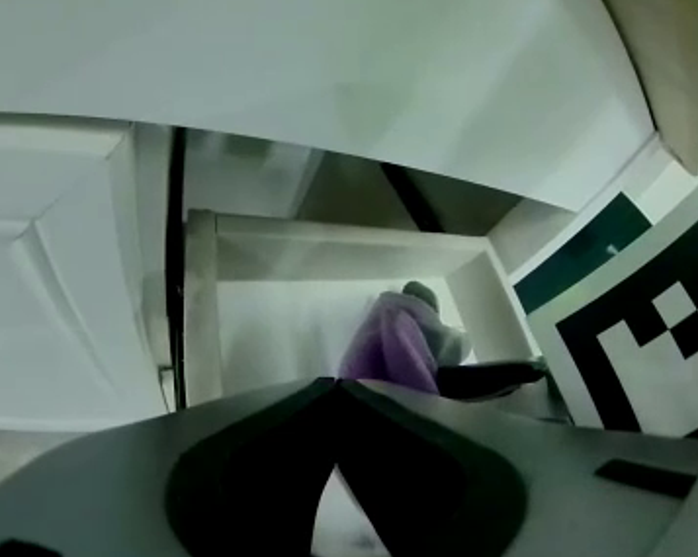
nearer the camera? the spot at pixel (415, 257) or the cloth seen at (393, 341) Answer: cloth seen at (393, 341)
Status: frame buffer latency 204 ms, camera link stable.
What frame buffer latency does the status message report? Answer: 204 ms
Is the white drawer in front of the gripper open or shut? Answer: The drawer is open.
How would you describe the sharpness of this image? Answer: Somewhat soft and blurry
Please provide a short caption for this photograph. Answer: Gripper above an open white drawer
